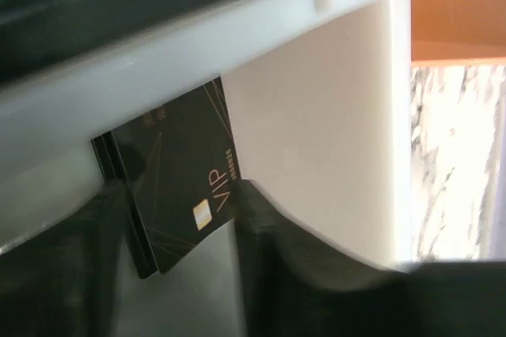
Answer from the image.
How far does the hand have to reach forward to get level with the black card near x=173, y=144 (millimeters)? 20 mm forward.
